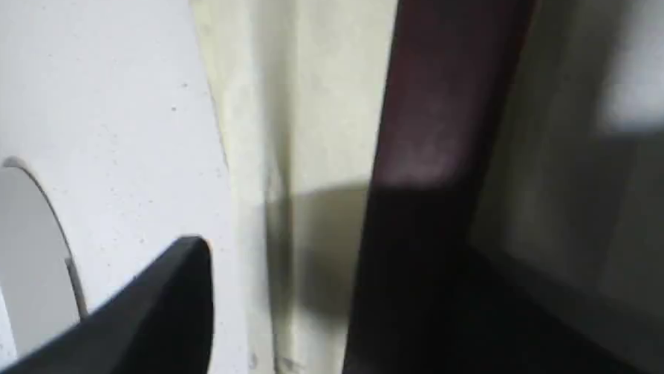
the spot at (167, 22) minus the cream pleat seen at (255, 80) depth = 5.3 cm
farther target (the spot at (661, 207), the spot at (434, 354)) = The spot at (434, 354)
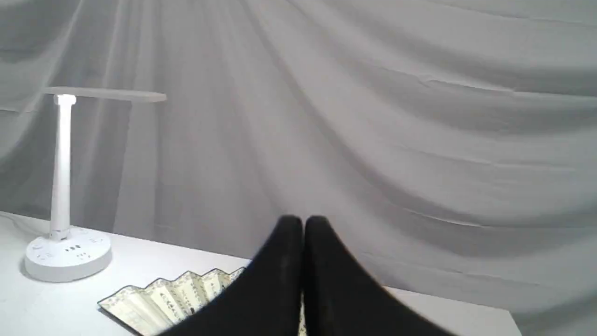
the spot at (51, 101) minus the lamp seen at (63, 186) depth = 85.8 cm
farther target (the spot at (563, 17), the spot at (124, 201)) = The spot at (124, 201)
